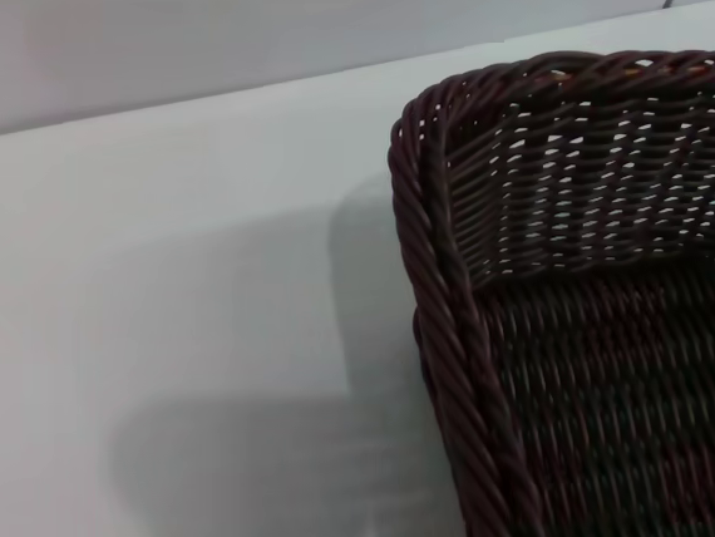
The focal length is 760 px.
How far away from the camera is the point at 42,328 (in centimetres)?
33.4

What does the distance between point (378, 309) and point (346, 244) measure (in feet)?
0.125

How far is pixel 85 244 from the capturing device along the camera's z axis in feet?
1.178

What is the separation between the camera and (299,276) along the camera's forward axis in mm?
356

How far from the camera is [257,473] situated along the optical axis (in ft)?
1.007

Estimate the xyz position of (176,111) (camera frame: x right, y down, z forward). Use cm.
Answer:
(-9.6, -8.3, 40.2)

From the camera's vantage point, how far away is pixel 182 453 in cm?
30.9

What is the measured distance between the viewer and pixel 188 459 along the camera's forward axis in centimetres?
30.8

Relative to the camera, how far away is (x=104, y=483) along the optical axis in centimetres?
30.1

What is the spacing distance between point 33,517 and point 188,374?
0.262 feet

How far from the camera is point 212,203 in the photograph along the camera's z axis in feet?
1.232

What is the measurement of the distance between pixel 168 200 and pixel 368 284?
0.108 m

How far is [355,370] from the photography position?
1.093 feet

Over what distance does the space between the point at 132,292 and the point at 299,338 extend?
0.261 feet

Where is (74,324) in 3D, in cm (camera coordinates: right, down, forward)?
(-12.5, 2.5, 33.7)

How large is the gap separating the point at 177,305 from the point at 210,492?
0.087 m

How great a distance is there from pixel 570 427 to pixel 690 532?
0.190 feet

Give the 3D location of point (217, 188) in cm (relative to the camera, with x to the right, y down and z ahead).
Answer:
(-7.0, -4.0, 38.1)
